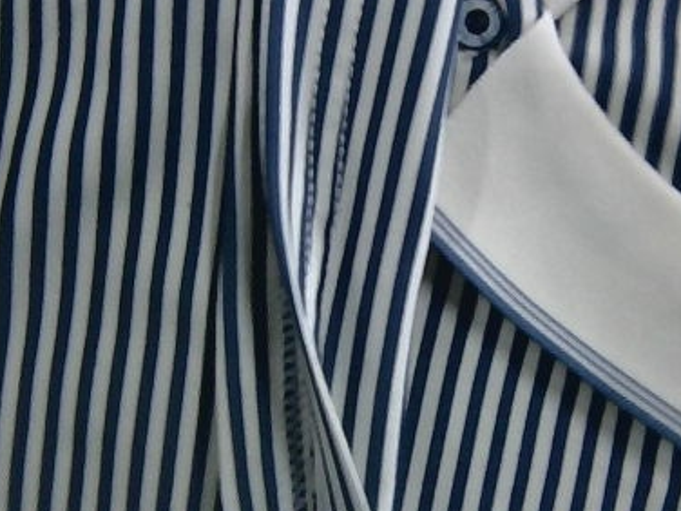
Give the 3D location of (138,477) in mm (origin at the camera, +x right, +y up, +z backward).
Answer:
(-41, -45, -172)

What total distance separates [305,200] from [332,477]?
2.09 inches

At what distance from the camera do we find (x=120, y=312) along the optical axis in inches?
6.77

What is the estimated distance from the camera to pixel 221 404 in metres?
0.17

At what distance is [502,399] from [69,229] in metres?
0.09

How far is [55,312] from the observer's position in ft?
0.57

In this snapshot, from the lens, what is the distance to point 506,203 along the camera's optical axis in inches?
6.59

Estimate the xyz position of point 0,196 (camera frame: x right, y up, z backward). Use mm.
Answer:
(-68, 12, -171)

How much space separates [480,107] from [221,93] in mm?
53

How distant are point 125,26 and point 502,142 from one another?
0.08m

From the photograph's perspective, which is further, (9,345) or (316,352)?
(9,345)

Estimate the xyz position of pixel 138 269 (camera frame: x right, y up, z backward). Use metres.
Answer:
(-0.041, -0.003, -0.171)

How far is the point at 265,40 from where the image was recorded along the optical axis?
0.16 meters

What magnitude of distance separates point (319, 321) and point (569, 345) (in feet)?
0.17

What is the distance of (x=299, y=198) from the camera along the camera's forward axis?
164 millimetres

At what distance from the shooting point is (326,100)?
0.17 m

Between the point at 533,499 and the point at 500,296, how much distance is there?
4.2 centimetres

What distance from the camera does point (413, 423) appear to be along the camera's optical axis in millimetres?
172

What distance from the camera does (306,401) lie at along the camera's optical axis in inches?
6.74
